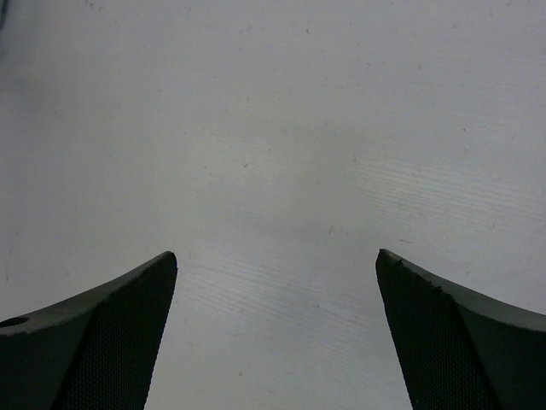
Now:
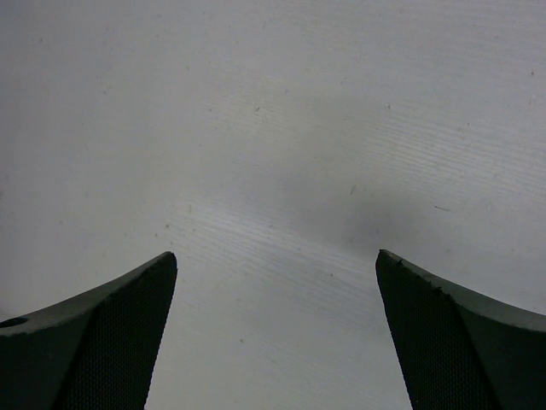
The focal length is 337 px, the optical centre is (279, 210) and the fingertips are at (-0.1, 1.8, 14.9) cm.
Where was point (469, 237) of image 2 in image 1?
[431, 265]
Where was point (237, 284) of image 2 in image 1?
[234, 320]
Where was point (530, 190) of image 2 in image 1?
[474, 222]
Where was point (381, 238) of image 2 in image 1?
[358, 270]
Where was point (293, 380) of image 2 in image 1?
[289, 408]
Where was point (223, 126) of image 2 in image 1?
[218, 176]
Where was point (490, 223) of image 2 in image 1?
[447, 251]
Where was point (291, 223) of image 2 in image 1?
[279, 262]
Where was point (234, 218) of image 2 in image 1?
[229, 260]
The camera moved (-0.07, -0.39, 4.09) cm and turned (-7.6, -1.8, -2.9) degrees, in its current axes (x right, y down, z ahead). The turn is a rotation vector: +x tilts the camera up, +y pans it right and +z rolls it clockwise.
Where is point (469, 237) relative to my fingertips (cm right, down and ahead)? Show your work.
In image 1: (431, 265)
Lens distortion: small
Without the rotation = (431, 265) rotated by (7.6, 1.8, 2.9) degrees = (440, 228)
Disparity in x = 440 - 469 = -29 px
Pixels from centre = 440 - 279 = 161 px
Depth = (focal length × move right - pixels from centre × move ahead) / disparity = (337 × (-0.07) - 161 × 4.09) / (-29) = (-23.59 - 658.49) / (-29) = -682.08 / (-29) = 23.5 cm
Right of the camera ≈ 13.4 cm
Down from the camera ≈ 1.9 cm
From the fingertips = (right, down, depth) - fingertips = (13.4, 1.9, 23.5) - (-0.1, 1.8, 14.9) = (13.5, 0.1, 8.6) cm
Would the fingertips close on that exact spot? no
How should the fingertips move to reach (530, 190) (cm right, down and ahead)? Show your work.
In image 1: (474, 222)
Lens distortion: small
Without the rotation = (474, 222) rotated by (7.6, 1.8, 2.9) degrees = (489, 187)
Disparity in x = 489 - 530 = -41 px
Pixels from centre = 489 - 279 = 210 px
Depth = (focal length × move right - pixels from centre × move ahead) / disparity = (337 × (-0.07) - 210 × 4.09) / (-41) = (-23.59 - 858.9) / (-41) = -882.49 / (-41) = 21.5 cm
Right of the camera ≈ 16.2 cm
Down from the camera ≈ -1.3 cm
From the fingertips = (right, down, depth) - fingertips = (16.2, -1.3, 21.5) - (-0.1, 1.8, 14.9) = (16.3, -3.1, 6.6) cm
Would the fingertips close on that exact spot? no
